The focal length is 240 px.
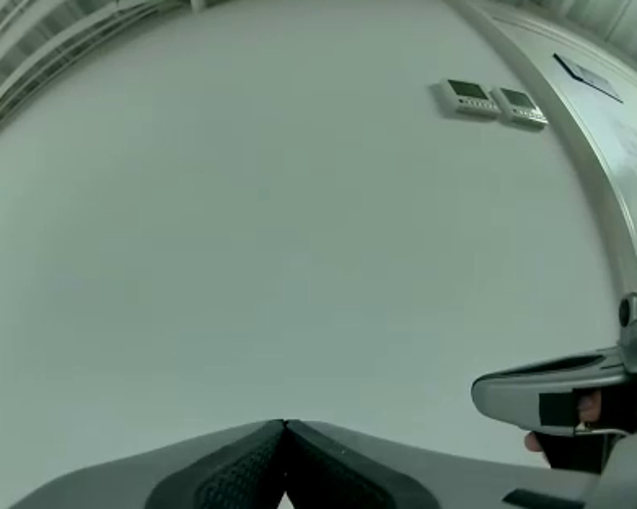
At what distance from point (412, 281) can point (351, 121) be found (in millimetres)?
264

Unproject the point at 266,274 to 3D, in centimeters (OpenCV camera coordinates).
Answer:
(-6.1, 2.3, 28.5)

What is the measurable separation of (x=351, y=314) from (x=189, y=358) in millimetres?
198

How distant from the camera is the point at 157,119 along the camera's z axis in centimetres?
42.6

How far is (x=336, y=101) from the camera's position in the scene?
400mm

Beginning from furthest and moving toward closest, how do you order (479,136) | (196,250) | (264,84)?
(264,84), (479,136), (196,250)

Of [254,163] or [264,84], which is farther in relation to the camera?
[264,84]

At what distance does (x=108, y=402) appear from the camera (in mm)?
222

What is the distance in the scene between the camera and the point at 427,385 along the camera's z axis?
232mm

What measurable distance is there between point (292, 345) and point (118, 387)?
0.827 ft

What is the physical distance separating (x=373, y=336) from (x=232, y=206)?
24.7 cm

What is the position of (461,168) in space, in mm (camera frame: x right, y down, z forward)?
(207, -128, 341)

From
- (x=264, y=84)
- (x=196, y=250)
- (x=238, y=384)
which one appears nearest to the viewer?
(x=238, y=384)

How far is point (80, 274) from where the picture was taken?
300 mm

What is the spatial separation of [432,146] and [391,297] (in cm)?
24.4

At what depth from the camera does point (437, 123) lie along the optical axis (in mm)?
377

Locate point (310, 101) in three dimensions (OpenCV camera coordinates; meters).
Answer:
(-0.008, -0.262, 0.403)

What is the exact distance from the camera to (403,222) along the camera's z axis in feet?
1.01

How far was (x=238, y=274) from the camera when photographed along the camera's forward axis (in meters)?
0.29

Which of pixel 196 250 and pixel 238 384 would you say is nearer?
pixel 238 384

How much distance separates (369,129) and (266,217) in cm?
21.1

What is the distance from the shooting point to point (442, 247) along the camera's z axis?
0.29 m

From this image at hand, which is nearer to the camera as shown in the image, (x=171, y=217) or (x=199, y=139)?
(x=171, y=217)
